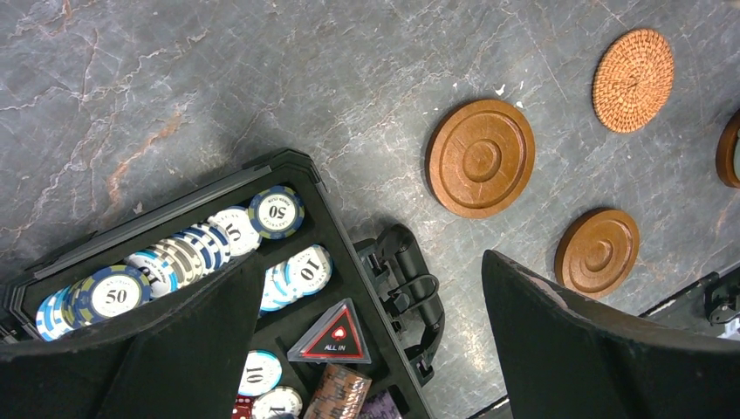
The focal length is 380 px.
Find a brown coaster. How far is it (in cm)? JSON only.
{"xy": [482, 147], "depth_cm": 34.4}
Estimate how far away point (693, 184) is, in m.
0.450
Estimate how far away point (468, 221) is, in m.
0.371
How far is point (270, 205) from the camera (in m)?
0.269
